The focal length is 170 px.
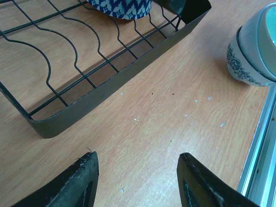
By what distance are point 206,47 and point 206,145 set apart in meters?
0.187

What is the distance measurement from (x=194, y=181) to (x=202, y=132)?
18.7 centimetres

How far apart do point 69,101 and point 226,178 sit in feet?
0.741

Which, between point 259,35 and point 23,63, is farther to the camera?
point 259,35

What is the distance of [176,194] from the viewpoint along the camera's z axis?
19.6cm

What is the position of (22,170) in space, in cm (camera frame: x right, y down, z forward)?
(-10.7, 6.3, 15.6)

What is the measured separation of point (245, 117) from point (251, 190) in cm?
11.2

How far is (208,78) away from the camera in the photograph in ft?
0.948

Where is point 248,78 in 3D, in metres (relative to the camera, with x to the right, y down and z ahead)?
(0.179, -0.039, 0.269)

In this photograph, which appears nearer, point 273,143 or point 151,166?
point 151,166

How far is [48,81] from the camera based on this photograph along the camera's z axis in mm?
195

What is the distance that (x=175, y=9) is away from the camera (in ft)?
0.947

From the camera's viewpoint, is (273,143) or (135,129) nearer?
(135,129)

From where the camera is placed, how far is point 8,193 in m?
0.147

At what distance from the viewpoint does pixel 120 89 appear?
22.4 centimetres

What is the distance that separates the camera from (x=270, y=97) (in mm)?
329

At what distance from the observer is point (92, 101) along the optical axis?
0.515 feet
